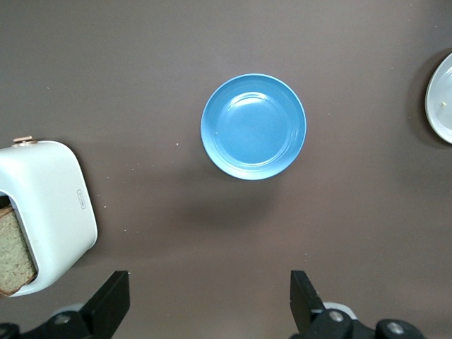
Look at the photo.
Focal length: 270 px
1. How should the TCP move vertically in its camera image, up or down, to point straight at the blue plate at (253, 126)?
up
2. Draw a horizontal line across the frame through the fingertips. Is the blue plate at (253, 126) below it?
no
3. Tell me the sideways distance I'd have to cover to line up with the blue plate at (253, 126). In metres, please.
0.059 to the right
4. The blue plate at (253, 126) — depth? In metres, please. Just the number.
0.532
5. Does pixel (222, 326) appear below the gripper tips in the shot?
yes
